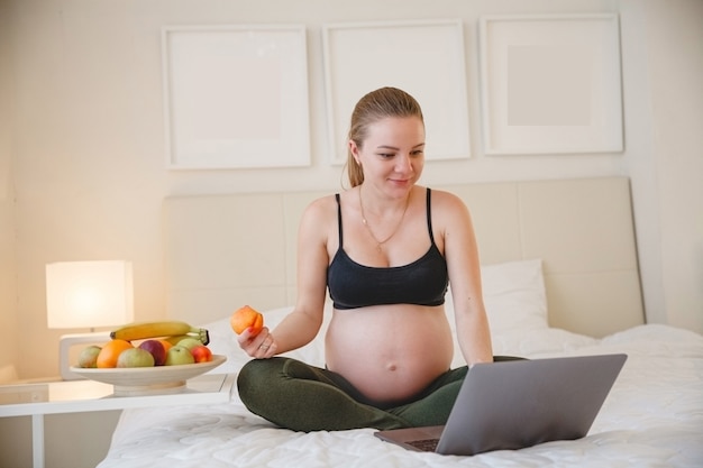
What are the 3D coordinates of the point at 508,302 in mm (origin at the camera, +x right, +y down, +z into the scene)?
(693, 303, 3902)

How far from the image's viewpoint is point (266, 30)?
422 cm

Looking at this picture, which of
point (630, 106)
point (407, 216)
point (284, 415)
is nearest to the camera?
point (284, 415)

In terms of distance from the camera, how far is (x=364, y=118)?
96.3 inches

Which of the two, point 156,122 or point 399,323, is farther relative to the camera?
point 156,122

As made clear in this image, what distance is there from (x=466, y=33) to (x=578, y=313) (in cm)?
148

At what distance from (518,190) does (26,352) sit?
7.98ft

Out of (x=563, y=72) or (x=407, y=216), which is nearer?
(x=407, y=216)

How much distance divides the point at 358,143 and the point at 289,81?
185 centimetres

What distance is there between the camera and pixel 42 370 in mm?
4062

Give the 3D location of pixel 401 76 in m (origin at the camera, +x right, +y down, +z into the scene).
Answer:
(0.24, -0.76, 4.29)

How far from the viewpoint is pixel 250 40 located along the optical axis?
4227 millimetres

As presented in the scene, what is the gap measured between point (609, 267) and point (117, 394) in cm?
281

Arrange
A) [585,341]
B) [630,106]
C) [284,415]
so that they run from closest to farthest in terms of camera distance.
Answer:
[284,415], [585,341], [630,106]

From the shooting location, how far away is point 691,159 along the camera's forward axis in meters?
4.17

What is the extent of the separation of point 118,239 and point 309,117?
42.3 inches

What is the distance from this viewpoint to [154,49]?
4.20m

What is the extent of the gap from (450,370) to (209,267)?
1895 mm

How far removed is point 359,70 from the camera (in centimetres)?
426

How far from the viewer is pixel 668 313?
13.6 feet

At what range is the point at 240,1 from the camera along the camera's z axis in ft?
14.0

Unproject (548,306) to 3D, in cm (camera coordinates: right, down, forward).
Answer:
(96, 35, 427)

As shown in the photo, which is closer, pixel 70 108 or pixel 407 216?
pixel 407 216
